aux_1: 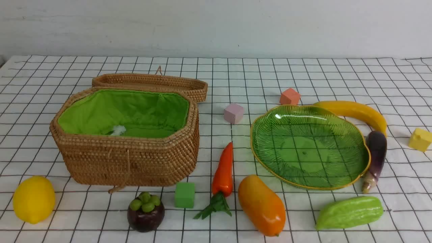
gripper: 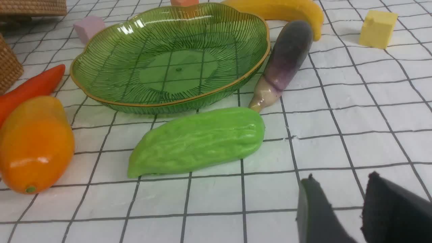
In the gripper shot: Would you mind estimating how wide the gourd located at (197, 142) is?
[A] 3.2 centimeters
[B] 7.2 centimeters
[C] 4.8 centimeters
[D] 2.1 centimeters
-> C
